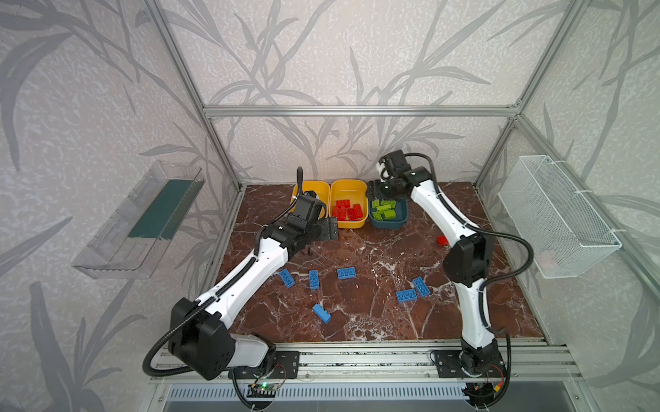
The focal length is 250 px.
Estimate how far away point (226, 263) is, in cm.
96.9
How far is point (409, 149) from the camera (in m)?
1.130
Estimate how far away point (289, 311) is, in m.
0.854
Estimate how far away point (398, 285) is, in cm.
91.0
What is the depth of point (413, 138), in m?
1.080
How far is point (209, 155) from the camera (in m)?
1.044
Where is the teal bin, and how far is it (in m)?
(395, 223), 1.080 m
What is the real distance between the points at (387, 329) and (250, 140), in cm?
91.0
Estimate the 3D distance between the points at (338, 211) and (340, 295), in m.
0.364
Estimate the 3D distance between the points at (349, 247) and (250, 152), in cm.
61.0
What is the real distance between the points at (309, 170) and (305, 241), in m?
0.677
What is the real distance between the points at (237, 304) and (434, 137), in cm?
97.1
